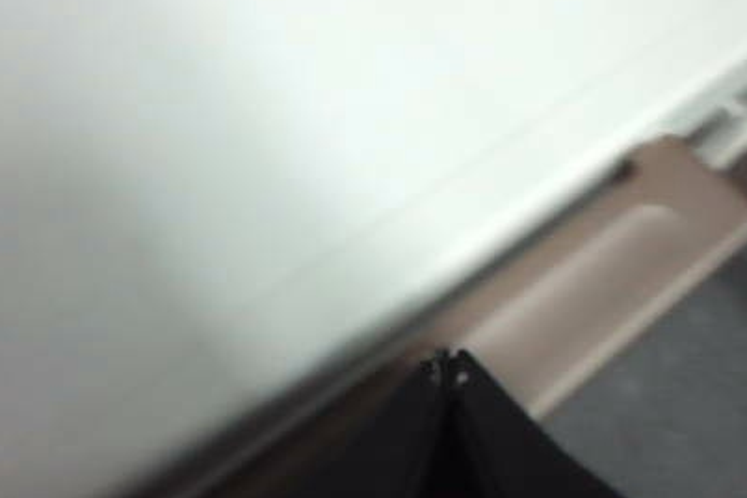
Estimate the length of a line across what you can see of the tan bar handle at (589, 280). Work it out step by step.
Physical span: about 2.5 cm
Edges: (549, 233), (637, 336)
Span in pixels = sqrt((637 - 549)^2 + (336 - 233)^2) = 135 px
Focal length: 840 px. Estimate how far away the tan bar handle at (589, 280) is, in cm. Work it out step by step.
Distance from the camera = focal length * physical span / span in pixels = 840 * 2.5 / 135 = 15.6 cm
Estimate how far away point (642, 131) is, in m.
0.164
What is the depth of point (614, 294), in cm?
15.4
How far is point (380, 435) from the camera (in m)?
0.101
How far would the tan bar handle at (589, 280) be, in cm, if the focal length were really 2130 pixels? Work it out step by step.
Distance from the camera = focal length * physical span / span in pixels = 2130 * 2.5 / 135 = 39.4 cm
